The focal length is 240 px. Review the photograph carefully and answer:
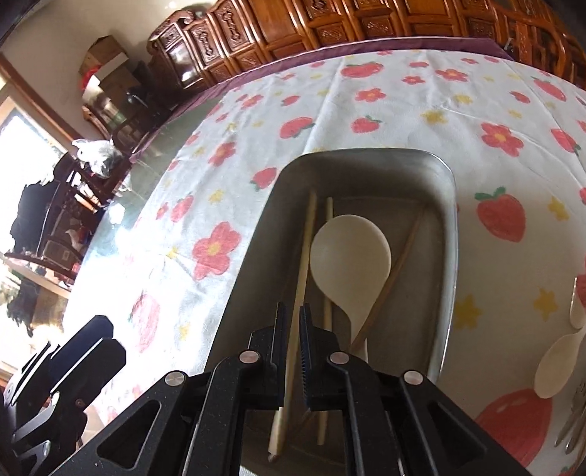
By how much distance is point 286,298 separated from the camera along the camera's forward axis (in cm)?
17.9

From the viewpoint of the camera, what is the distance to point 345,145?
243 mm

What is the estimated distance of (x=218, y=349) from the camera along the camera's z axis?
127mm

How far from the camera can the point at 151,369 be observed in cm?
20.2

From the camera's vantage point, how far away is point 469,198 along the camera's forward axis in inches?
6.09

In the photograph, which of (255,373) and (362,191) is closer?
(255,373)

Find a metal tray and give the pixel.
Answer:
(449, 239)

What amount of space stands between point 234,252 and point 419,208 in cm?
17.4

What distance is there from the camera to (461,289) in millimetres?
128

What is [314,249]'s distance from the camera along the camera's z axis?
162mm

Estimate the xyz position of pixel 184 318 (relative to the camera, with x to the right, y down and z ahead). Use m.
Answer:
(-0.112, 0.082, 0.216)

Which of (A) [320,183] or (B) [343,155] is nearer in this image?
(B) [343,155]

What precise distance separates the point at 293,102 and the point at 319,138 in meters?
0.138

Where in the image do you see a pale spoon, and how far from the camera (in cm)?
[351, 250], 15.2 cm

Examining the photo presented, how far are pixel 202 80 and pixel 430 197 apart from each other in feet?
5.242

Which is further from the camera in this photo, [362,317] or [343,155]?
[343,155]

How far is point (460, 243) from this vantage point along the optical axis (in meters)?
0.143

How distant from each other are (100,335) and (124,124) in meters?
1.718

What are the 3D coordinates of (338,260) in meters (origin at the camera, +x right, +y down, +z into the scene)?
(0.030, 0.015, 0.154)
